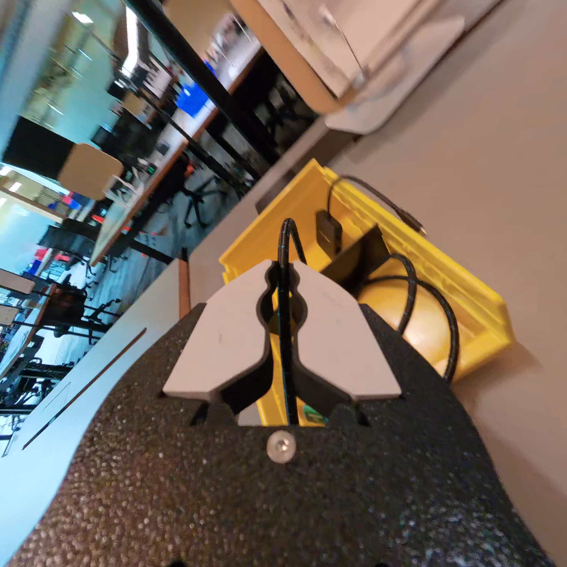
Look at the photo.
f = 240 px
distance camera to the spot at pixel column 457, row 335 ... 0.2m.
the spot at pixel column 60, row 116 farther than the spot at pixel column 216, row 438 by ... 4.5m.
the spot at pixel column 457, row 335 to the spot at pixel column 60, row 116 straight line ... 7.1m.
